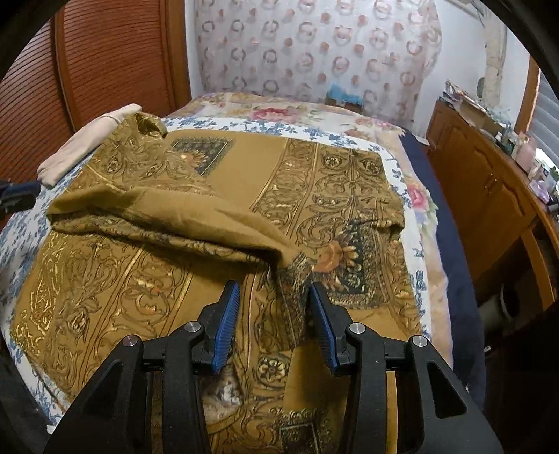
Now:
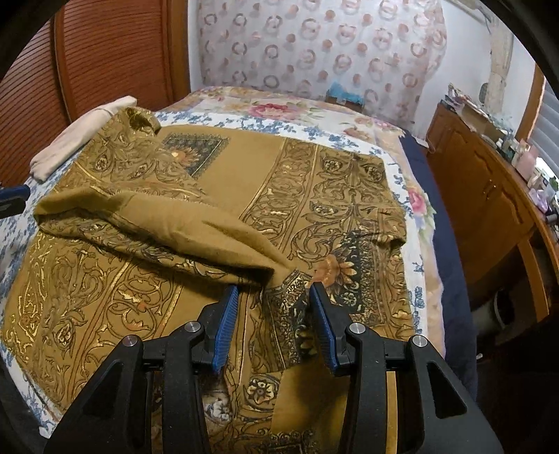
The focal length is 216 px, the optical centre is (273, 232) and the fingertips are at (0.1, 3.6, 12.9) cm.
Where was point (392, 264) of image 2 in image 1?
[392, 248]
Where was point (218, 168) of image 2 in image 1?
[225, 168]
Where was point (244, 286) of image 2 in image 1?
[251, 265]
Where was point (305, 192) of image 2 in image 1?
[308, 187]
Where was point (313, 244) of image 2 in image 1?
[317, 232]
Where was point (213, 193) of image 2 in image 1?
[222, 190]
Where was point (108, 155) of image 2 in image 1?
[119, 158]
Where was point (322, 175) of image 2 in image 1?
[323, 171]
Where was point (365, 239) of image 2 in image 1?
[365, 225]
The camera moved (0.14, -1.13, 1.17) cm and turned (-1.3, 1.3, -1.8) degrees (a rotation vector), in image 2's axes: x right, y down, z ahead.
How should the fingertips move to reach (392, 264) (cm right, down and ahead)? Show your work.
In image 1: (392, 248)
Lens distortion: too large to triangulate
Depth by eye ≈ 13.5 cm
Right of the camera ≈ 8.4 cm
Down from the camera ≈ 2.3 cm
From the fingertips = (right, down, depth) − fingertips = (8.4, 2.3, 13.5) − (0.1, 3.6, 12.9) = (8.3, -1.3, 0.6) cm
If I closed now, would that point be between the fingertips? no
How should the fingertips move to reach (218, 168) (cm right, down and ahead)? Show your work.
In image 1: (225, 168)
Lens distortion: small
With the camera's turn undone = (225, 168) rotated by (1.3, -1.3, 1.8) degrees = (222, 161)
Parallax in y = 161 − 168 = -7 px, too small to triangulate
Depth by eye ≈ 20.4 cm
Right of the camera ≈ -5.6 cm
Down from the camera ≈ -6.4 cm
From the fingertips = (right, down, depth) − fingertips = (-5.6, -6.4, 20.4) − (0.1, 3.6, 12.9) = (-5.7, -10.0, 7.5) cm
If I closed now, would that point be between the fingertips? no
